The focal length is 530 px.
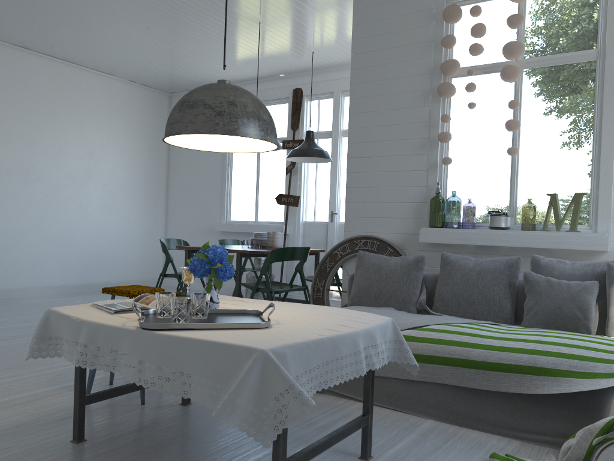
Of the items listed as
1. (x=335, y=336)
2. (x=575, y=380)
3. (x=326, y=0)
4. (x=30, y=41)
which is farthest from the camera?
(x=30, y=41)

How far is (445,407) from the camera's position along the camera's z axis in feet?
10.8

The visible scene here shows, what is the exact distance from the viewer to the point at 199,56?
7861 mm

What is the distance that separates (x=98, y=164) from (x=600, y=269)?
776cm

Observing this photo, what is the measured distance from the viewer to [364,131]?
17.2ft

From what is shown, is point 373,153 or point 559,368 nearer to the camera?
point 559,368

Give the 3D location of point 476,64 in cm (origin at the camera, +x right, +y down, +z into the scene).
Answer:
(151, -156, 473)

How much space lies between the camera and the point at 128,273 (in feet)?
31.3

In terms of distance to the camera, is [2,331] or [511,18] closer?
[511,18]

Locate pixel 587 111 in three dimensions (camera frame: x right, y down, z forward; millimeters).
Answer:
(2239, -1026, 4238)

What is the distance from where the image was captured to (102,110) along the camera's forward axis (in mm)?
8951

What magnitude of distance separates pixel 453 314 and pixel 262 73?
19.2 feet

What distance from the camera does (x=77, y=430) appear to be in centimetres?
278

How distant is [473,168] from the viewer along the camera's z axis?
473 centimetres

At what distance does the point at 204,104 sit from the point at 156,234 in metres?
7.89

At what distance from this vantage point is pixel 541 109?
4428 mm

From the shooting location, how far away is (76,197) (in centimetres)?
862

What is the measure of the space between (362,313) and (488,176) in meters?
2.36

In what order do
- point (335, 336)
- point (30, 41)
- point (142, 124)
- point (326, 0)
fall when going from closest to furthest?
point (335, 336)
point (326, 0)
point (30, 41)
point (142, 124)

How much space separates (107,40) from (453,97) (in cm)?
501

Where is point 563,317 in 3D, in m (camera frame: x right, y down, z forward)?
(1.73, 0.52, 3.58)

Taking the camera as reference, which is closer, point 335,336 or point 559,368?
point 335,336

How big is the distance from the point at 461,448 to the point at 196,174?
25.6 feet
